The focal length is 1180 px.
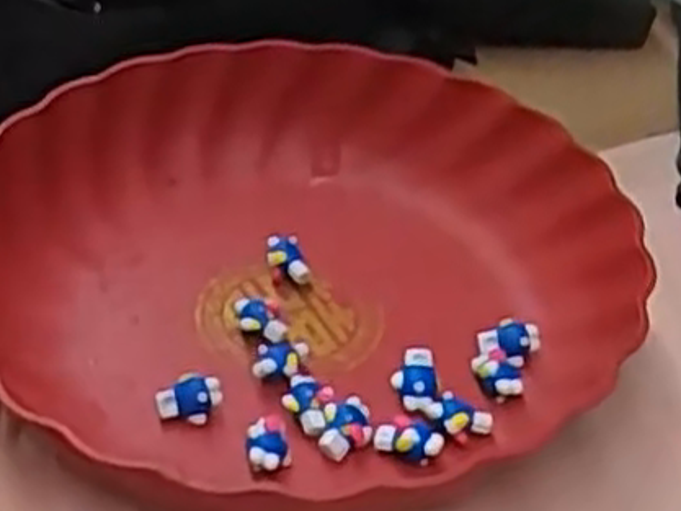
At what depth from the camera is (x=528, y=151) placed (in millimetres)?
498

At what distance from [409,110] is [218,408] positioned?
0.178 metres

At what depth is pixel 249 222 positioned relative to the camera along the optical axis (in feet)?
1.647

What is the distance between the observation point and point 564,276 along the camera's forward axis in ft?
1.502

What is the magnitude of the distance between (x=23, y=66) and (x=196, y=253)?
0.207m

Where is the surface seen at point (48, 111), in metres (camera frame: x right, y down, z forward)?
(-0.121, -0.059, 0.483)

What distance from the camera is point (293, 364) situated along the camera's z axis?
0.416 metres

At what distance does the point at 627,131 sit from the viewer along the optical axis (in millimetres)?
592

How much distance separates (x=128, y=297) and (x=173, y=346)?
39mm

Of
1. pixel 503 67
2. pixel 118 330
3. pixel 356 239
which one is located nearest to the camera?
pixel 118 330

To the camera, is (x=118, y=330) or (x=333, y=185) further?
(x=333, y=185)

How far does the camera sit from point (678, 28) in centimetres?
69.2

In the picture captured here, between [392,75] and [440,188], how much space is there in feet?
0.180

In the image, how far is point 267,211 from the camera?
0.510m

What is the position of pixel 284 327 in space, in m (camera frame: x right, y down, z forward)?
(-0.021, 0.027, 0.439)

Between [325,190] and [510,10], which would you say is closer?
[325,190]

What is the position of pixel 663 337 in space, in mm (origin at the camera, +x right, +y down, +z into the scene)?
(123, 31, 454)

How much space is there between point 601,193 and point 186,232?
173 millimetres

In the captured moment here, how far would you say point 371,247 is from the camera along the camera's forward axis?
1.675ft

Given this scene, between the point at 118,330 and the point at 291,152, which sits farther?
the point at 291,152

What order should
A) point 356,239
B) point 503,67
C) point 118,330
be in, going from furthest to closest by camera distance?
point 503,67 → point 356,239 → point 118,330

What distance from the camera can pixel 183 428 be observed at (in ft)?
1.333
